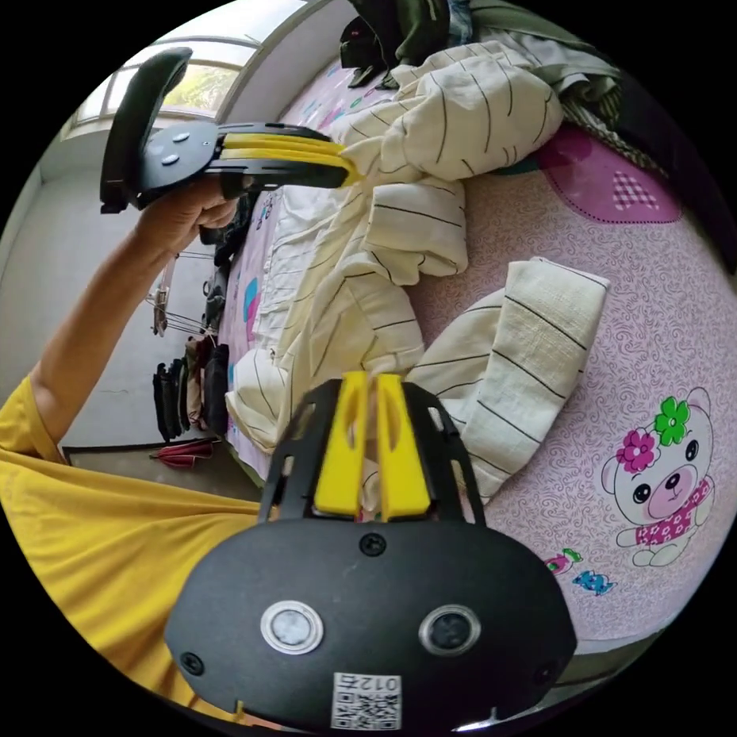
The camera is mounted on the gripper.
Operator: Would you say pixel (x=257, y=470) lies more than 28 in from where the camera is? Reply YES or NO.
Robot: NO.
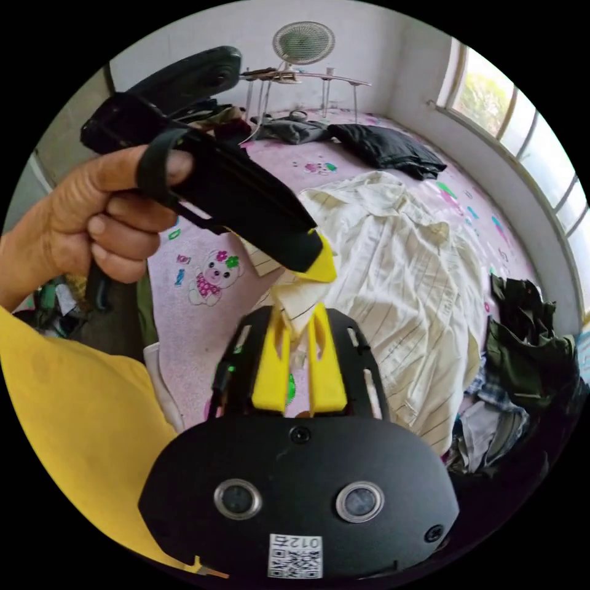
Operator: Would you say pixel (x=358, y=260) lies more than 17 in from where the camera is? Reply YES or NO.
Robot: NO.
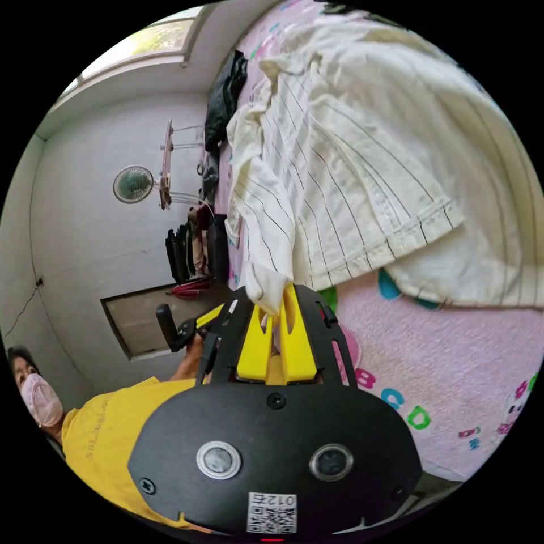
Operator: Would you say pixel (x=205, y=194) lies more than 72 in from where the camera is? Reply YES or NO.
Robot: NO.
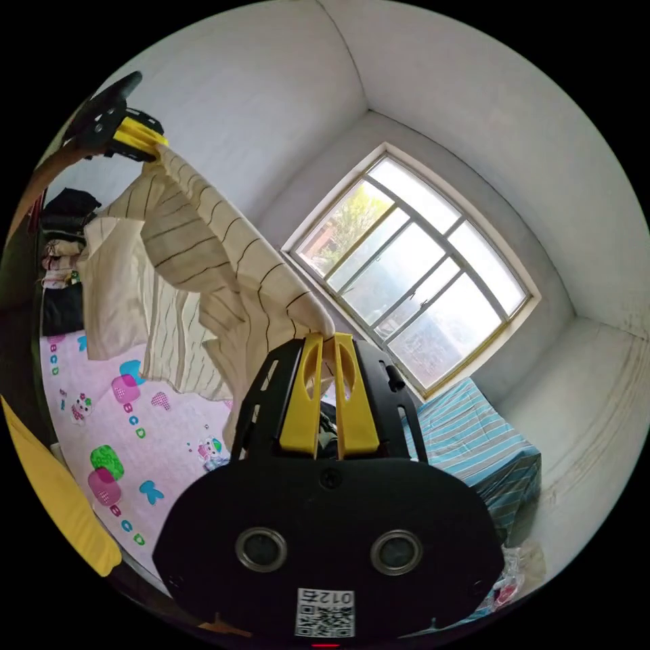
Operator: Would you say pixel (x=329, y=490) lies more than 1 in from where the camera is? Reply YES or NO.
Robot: YES.
